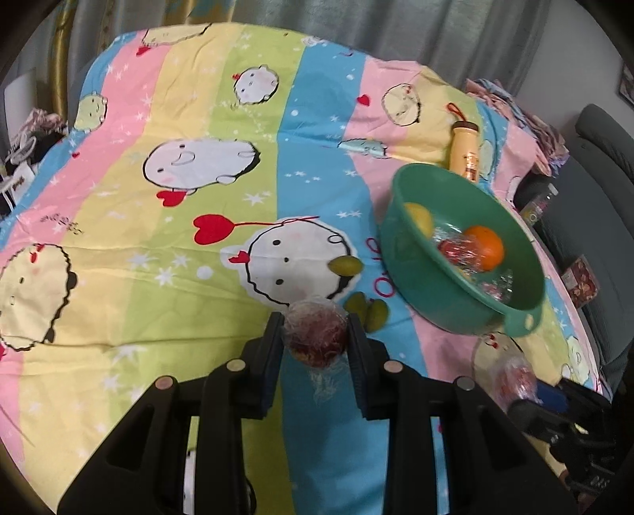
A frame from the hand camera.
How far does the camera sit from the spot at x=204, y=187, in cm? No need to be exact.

Somewhere near 25 cm.

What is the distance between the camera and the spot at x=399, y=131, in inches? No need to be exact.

Estimated at 16 in.

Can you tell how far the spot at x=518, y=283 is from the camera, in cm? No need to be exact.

The spot at x=518, y=283 sits about 21 cm away.

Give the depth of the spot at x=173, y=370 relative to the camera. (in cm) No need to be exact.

Depth: 13 cm.

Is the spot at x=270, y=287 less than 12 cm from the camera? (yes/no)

No.

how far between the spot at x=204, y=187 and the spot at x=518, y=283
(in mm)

About 384 mm apart.

